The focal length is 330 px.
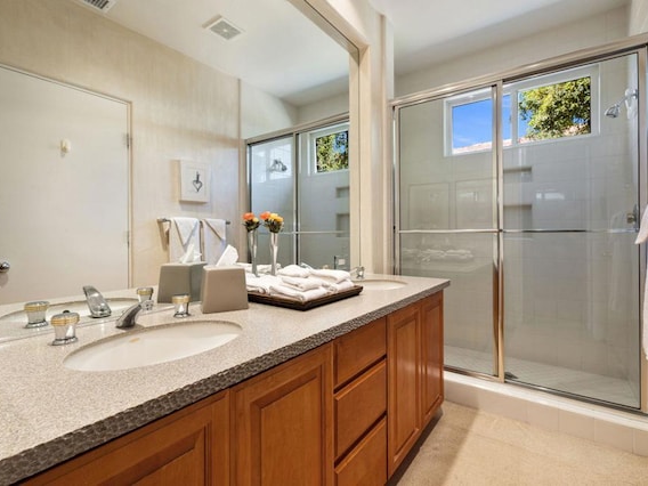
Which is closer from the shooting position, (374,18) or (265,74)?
(265,74)

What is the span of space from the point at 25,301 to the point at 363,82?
86.7 inches

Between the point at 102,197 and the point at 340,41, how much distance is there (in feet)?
5.83

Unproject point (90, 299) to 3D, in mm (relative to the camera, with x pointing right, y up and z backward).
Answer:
(-705, -171, -1039)

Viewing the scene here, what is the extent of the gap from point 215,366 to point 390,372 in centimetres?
85

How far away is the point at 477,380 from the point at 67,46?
2.61 meters

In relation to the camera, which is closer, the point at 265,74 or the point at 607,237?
the point at 265,74

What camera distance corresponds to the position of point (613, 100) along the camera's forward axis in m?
2.09

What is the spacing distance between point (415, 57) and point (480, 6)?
70cm

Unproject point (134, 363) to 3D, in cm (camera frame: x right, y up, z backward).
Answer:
(-51, -33, -92)

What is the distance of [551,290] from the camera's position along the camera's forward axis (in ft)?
8.16

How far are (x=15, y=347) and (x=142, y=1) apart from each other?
1085mm

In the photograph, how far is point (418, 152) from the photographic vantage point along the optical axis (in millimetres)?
2854

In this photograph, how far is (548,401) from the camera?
1.89 metres

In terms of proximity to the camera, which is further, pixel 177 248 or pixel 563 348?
pixel 563 348

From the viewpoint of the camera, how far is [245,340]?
87 centimetres

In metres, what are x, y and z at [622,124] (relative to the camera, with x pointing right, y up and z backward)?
(1.94, 0.77, -2.06)

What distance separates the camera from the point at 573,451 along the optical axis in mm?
1645

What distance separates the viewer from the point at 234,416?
2.33ft

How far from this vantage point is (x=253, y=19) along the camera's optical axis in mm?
1501

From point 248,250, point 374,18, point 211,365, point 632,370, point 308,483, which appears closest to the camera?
point 211,365

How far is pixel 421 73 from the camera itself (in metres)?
3.05

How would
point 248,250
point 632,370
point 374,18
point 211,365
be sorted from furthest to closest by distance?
point 374,18, point 632,370, point 248,250, point 211,365
